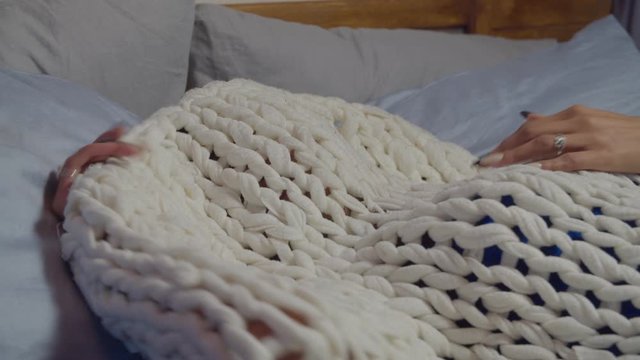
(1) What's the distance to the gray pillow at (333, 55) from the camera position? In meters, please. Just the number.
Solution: 1.93
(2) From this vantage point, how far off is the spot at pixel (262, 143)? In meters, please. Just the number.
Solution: 1.16
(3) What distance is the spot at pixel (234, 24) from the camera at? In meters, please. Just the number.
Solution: 1.87
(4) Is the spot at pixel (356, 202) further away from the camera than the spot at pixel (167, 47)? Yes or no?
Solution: no
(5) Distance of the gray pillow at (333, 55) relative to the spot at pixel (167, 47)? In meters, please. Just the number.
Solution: 0.32
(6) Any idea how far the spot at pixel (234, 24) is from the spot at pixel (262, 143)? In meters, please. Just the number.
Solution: 0.75
